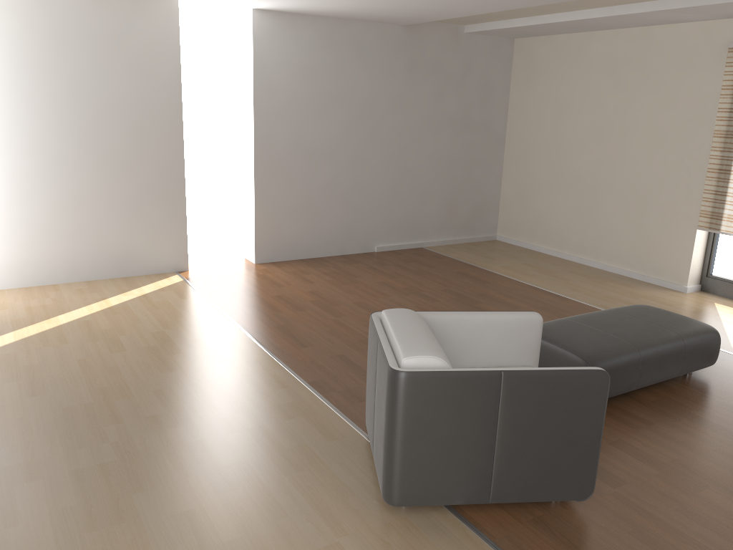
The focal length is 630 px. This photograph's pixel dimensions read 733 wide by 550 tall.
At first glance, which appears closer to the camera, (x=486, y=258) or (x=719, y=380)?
(x=719, y=380)

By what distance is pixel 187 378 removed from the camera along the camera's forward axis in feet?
12.8

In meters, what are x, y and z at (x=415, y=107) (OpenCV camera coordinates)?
(0.56, -1.92, 7.27)

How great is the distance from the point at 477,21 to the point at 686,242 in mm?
3205

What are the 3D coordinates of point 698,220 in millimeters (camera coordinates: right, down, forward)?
(3152, -520, 6030)

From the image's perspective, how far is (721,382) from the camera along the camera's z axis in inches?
163

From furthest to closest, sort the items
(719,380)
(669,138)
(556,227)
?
(556,227), (669,138), (719,380)

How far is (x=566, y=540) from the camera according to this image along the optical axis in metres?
2.55

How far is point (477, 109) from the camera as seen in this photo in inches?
305

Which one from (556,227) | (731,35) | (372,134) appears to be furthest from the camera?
(556,227)

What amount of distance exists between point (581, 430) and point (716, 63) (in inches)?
181

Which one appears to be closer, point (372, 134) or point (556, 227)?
point (372, 134)

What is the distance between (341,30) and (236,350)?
3.82 m

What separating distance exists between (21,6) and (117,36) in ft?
2.43

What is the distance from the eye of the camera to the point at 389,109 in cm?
710

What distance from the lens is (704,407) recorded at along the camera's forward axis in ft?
12.3

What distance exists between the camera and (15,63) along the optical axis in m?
5.16

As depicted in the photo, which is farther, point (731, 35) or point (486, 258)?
point (486, 258)

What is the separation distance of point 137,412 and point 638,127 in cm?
551

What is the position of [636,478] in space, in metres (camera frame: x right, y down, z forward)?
(1.28, 0.96, 3.01)

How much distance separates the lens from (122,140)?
5732 mm

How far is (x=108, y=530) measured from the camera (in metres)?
2.51

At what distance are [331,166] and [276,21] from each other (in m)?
1.55
